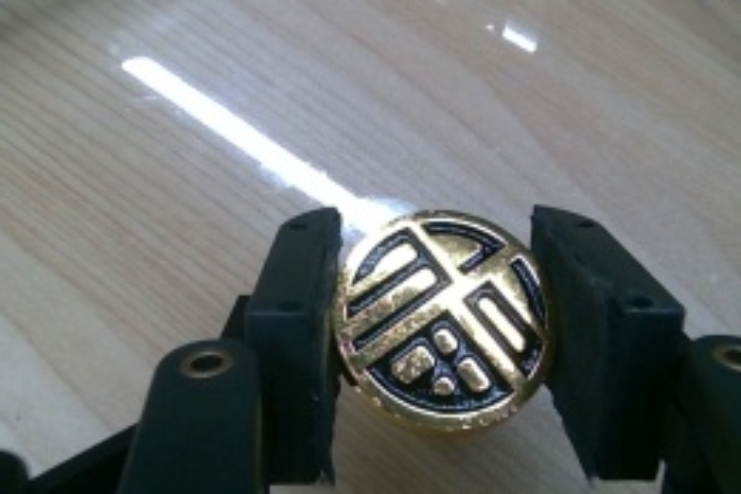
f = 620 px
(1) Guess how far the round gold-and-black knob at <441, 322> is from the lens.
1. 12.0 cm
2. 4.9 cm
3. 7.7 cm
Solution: 3
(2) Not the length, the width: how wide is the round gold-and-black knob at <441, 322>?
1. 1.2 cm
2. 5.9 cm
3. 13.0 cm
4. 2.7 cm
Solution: 4
